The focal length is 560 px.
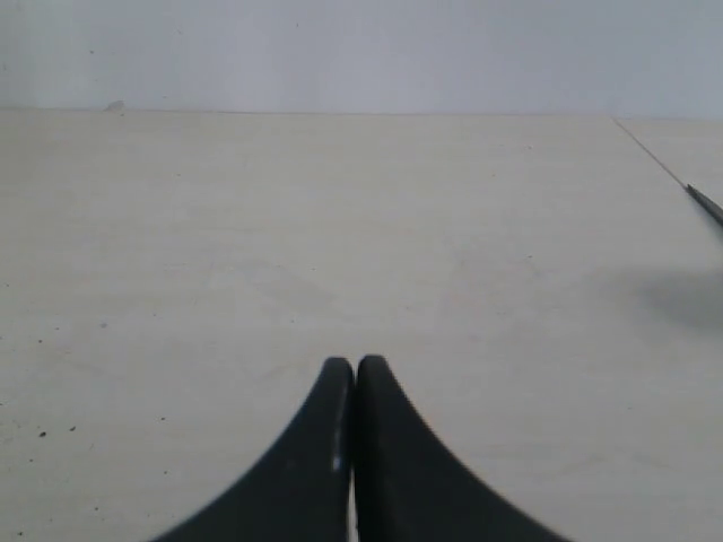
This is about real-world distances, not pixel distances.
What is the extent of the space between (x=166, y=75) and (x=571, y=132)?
462mm

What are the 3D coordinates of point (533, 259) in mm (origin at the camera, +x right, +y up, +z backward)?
(136, -10, -437)

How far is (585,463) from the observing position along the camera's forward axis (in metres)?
0.292

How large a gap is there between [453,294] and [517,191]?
0.570 ft

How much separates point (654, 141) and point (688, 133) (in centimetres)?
5.5

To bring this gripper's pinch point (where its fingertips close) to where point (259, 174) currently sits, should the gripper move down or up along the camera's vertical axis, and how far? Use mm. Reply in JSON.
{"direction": "up", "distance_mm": 102}

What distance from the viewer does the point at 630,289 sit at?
1.342 ft

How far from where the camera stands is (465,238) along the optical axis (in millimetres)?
458

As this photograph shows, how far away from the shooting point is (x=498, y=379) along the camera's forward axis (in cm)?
33.6

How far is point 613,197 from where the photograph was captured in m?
0.521

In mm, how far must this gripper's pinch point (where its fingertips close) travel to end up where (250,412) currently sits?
208

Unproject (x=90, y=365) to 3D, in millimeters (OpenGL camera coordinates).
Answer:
(-160, -71, -335)

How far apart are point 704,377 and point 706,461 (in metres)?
0.064

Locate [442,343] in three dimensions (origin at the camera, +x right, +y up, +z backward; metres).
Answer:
(0.053, -0.063, -0.359)

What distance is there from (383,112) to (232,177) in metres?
0.224

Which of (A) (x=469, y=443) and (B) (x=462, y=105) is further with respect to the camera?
(B) (x=462, y=105)

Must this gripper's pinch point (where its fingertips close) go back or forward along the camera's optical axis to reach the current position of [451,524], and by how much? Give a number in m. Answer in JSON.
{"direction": "back", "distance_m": 0.058}

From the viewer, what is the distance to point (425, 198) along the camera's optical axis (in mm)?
509

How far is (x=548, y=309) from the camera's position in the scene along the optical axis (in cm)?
38.8

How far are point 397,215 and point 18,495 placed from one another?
32.6cm

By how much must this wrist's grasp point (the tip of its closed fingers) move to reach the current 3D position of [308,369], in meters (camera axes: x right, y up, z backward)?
(-0.030, -0.042, -0.216)

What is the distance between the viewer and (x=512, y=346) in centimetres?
35.9

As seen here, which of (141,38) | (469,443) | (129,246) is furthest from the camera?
(141,38)

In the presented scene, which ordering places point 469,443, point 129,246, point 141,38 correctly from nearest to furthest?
point 469,443 → point 129,246 → point 141,38

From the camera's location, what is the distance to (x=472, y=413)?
31.4cm

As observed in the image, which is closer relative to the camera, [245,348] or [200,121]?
[245,348]

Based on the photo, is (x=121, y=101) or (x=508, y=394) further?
(x=121, y=101)
